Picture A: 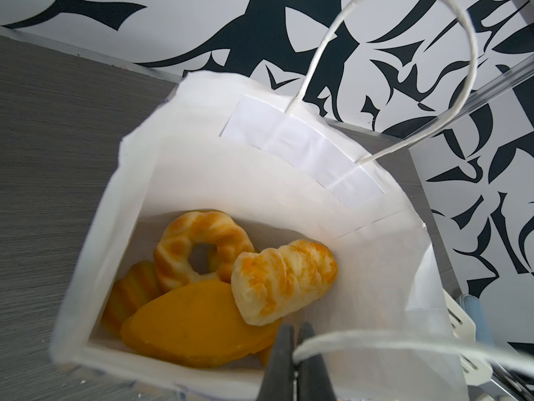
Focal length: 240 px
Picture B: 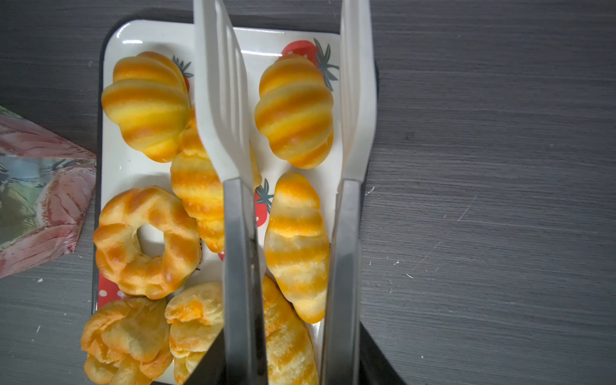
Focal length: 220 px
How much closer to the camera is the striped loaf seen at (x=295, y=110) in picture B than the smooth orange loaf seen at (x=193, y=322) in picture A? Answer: 0.040 m
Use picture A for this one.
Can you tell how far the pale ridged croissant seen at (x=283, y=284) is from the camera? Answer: Around 0.211 m
